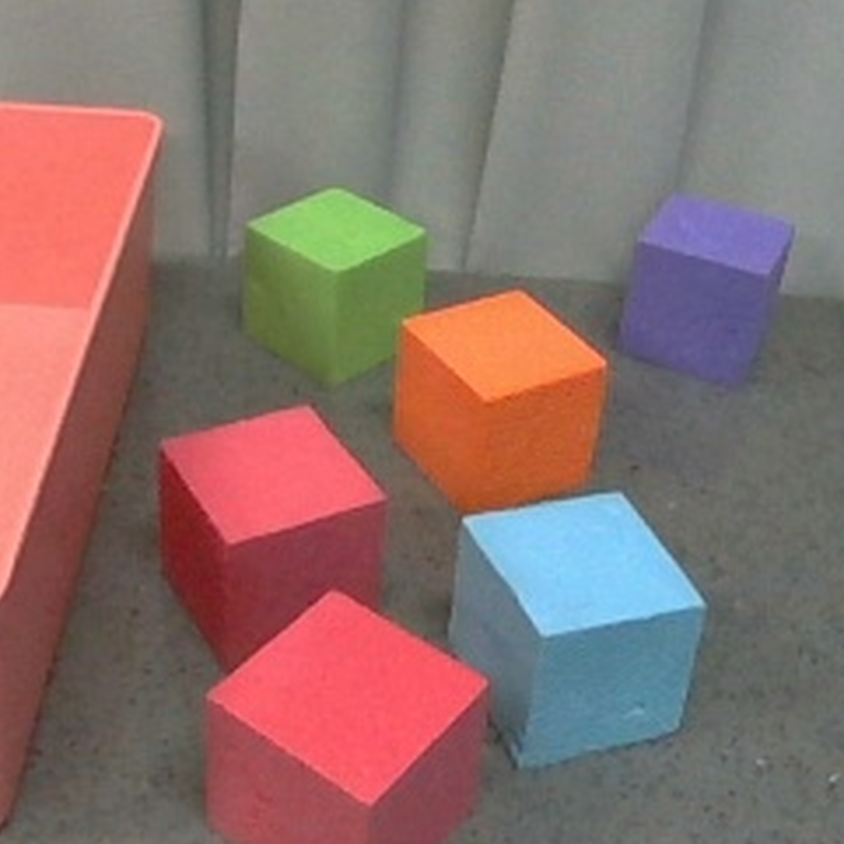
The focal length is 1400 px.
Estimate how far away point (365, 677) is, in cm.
40.0
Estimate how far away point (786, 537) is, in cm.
56.1
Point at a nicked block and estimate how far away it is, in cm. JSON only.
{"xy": [348, 730], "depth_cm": 38.4}
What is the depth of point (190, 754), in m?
0.45
